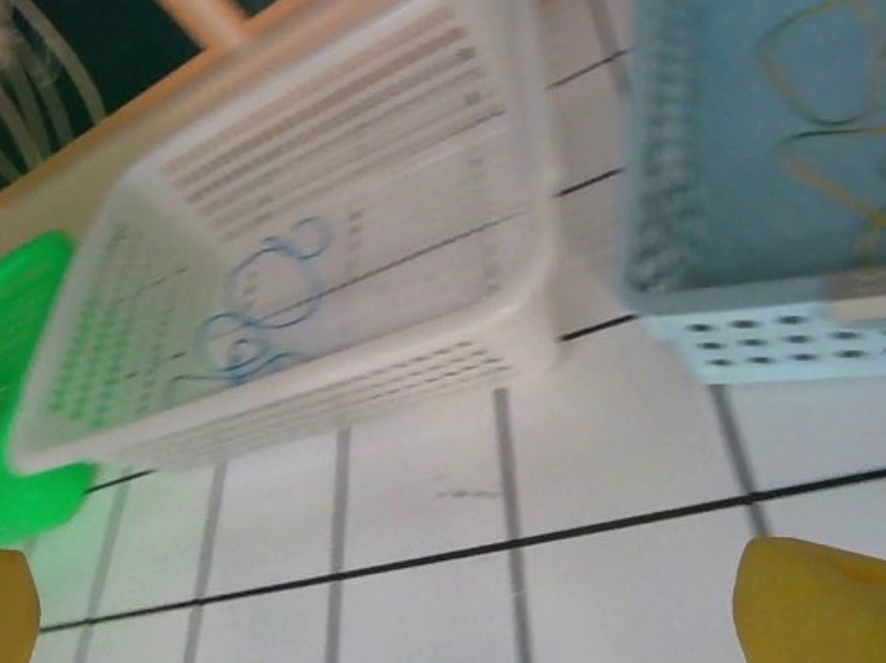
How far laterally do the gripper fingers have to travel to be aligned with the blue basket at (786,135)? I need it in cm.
20.1 centimeters to the right

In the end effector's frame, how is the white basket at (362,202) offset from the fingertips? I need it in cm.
0.5 centimeters to the left, then 8.1 centimeters down, then 43.6 centimeters forward

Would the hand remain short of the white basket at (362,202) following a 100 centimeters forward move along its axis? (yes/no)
no

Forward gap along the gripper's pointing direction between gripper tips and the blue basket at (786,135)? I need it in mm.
278 millimeters

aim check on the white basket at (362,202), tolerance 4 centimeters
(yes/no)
no

